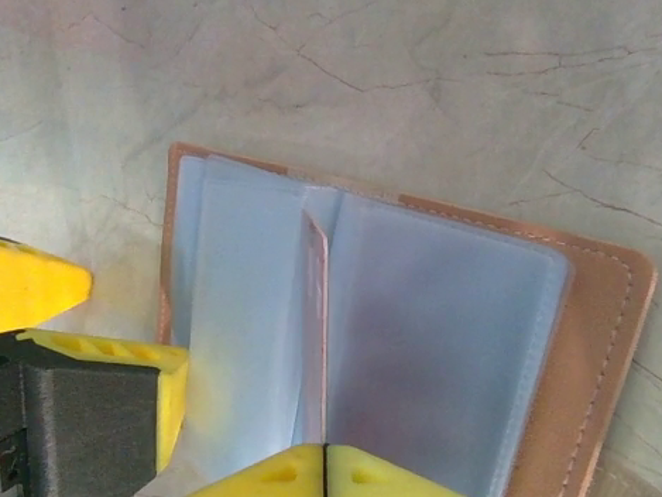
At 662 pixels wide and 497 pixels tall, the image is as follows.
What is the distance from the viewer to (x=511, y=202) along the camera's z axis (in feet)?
0.407

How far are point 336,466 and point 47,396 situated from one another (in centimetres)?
8.9

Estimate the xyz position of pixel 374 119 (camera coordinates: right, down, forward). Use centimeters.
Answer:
(1.2, -3.5, 15.0)

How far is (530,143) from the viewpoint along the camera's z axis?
0.400 ft

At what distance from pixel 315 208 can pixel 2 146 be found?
29.9 centimetres

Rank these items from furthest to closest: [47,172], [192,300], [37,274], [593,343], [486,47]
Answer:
[47,172] > [37,274] > [192,300] > [486,47] > [593,343]

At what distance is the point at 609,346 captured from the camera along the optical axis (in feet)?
0.341

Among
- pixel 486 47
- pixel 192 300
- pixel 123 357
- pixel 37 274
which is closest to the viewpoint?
pixel 486 47

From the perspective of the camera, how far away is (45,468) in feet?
0.455

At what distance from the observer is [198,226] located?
188 millimetres

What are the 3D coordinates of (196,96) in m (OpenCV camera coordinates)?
(-0.050, -0.056, 0.206)

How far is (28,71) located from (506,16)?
29.8 cm

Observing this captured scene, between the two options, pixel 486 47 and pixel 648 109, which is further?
pixel 486 47

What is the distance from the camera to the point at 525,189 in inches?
4.81

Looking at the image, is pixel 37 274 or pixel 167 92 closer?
pixel 167 92

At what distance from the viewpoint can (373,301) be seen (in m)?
0.135

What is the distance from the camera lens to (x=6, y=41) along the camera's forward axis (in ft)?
1.153

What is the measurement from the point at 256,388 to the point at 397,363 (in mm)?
52

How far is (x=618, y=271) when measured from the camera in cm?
10.6

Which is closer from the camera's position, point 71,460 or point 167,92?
point 71,460

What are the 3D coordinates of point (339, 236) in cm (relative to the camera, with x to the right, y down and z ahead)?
(0.2, -0.3, 14.4)

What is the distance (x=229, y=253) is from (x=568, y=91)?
0.104 metres

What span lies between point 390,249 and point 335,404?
0.145 ft
